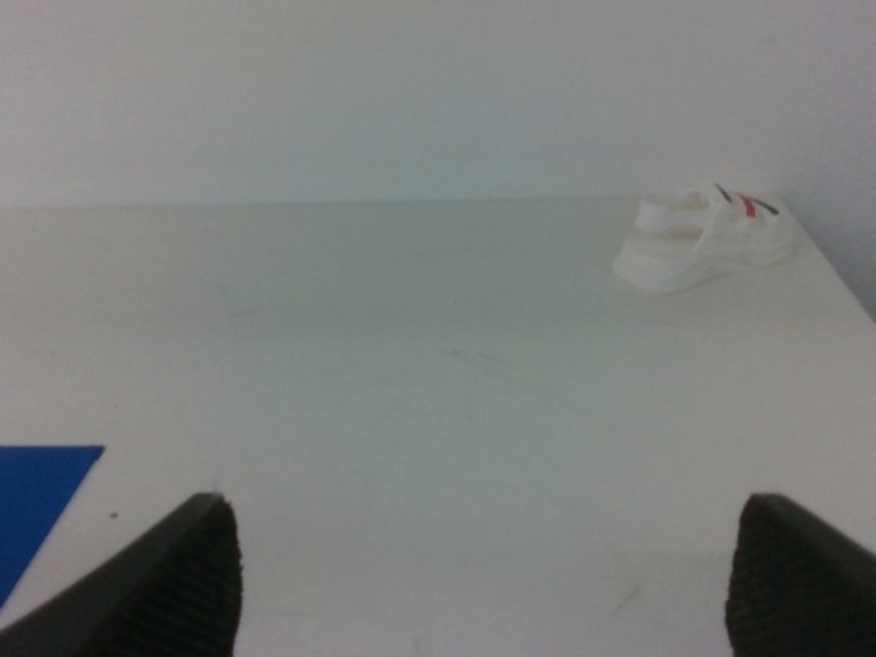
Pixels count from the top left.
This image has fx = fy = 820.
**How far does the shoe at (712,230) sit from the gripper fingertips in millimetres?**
409 millimeters.

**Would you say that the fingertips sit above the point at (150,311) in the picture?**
No.

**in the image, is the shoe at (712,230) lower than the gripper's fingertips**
No.

